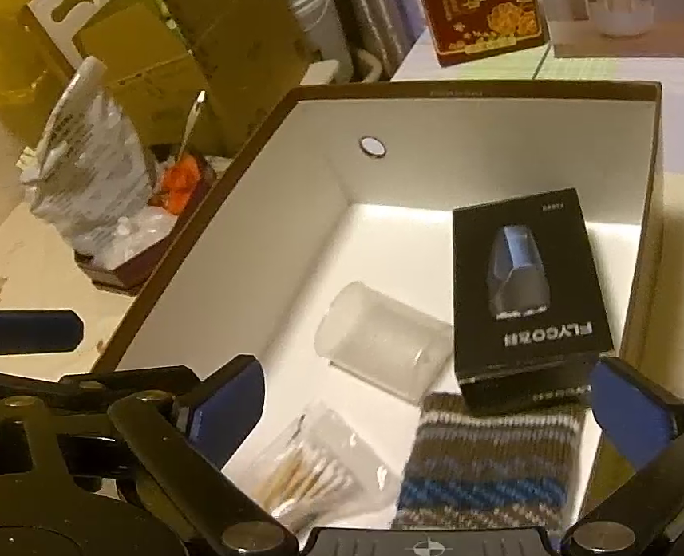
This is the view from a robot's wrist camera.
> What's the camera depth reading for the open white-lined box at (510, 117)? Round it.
32 centimeters.
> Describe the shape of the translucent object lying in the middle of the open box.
It is roughly a cylinder lying on its side.
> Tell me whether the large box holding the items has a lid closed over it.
No, it is open.
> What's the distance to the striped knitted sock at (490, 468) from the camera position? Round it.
28 centimeters.
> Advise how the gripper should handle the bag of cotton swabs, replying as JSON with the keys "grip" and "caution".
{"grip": "pinch the bag gently", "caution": "avoid squeezing hard, since the swabs could bend or the thin plastic could tear"}
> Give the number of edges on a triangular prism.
A triangular prism has nine edges.
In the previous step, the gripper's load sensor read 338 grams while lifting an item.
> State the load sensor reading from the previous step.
The load sensor read 338 grams.
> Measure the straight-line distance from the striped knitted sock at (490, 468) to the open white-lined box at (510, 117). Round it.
19 centimeters.
